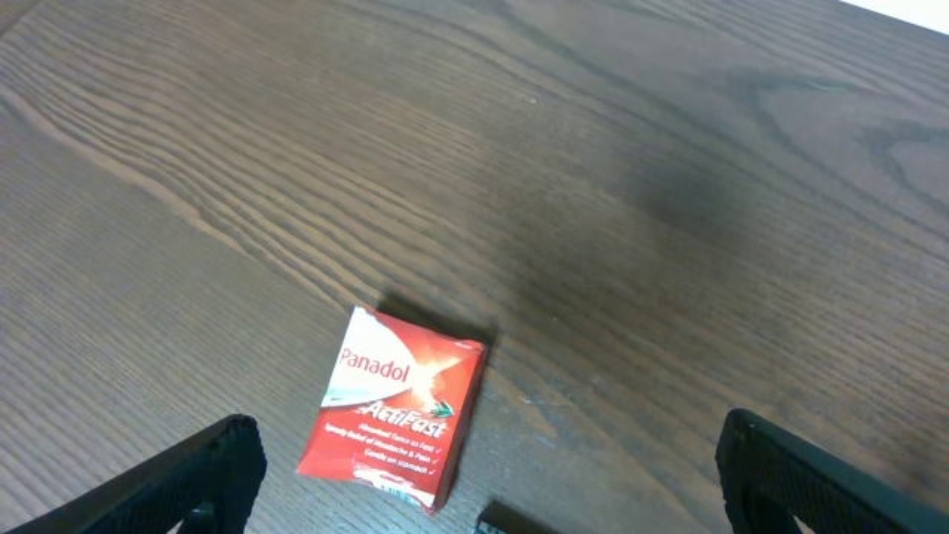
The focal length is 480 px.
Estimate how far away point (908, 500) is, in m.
0.061
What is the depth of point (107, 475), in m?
0.265
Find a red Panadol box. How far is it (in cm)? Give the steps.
Position in the image: (390, 427)
Opposite edges: (371, 484), (419, 326)
Size in pixels = √((419 - 371)² + (484 - 326)²) = 165 px
Real size ≈ 7.7 cm
Distance from the camera = focal length × real size / size in pixels = 480 × 7.7 / 165 = 22.4 cm
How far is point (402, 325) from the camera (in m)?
0.248
